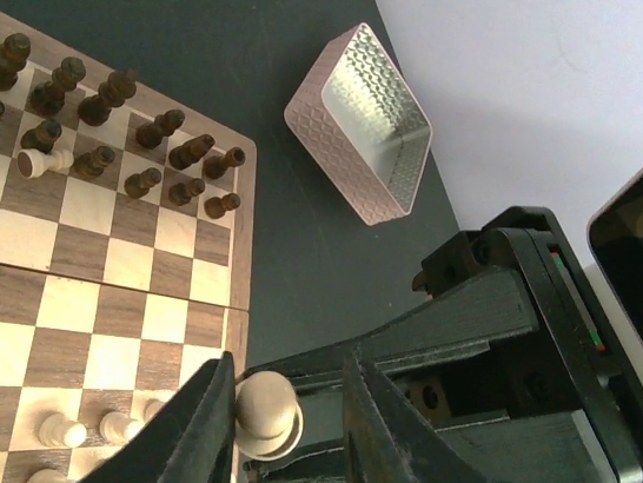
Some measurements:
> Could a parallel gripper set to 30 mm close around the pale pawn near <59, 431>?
yes
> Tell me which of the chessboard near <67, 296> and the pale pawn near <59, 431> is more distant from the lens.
the chessboard
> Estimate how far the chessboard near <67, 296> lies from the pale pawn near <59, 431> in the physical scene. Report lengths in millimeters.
approx. 70 mm
